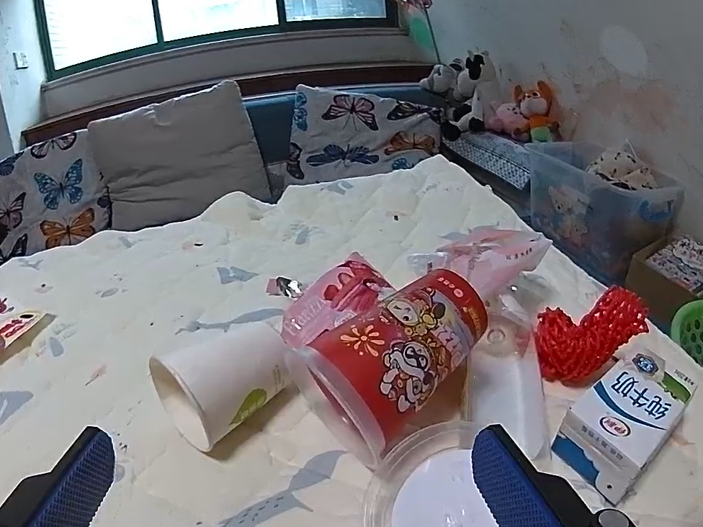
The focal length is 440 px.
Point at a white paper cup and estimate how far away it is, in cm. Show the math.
Location: (212, 382)
Opposite edges: (209, 337), (240, 422)
Apparent size = sqrt((240 - 209)^2 + (422 - 337)^2) = 90 px
Physical size: about 6.0 cm
Distance = focal length * physical size / apparent size = 440 * 6.0 / 90 = 29.3 cm
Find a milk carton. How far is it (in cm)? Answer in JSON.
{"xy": [616, 428], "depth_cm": 20.2}
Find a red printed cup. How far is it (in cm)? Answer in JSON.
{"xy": [368, 373], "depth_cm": 22.8}
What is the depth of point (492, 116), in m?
1.438
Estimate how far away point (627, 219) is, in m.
0.831
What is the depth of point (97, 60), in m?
2.034
